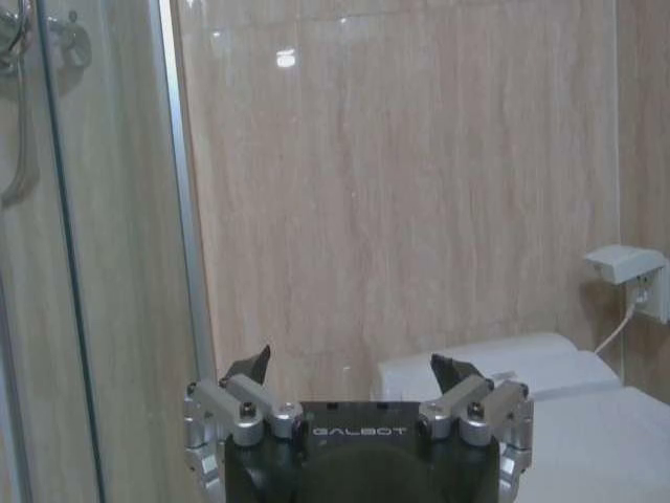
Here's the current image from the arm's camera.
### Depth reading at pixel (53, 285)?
76.6 centimetres.

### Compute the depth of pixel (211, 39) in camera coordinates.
About 79.0 centimetres from the camera.

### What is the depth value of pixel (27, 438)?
Roughly 74.2 centimetres from the viewpoint.

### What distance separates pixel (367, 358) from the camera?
Roughly 83.7 centimetres.

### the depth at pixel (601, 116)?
Somewhere near 84.3 centimetres.

